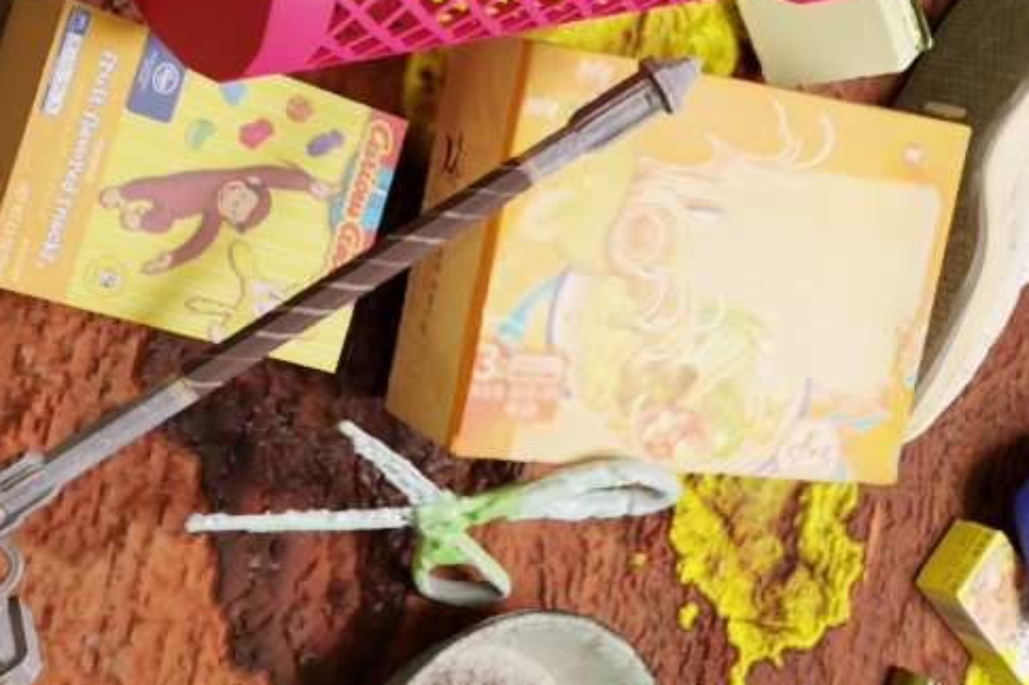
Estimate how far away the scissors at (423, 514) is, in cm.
67.3
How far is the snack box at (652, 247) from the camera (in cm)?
72.6
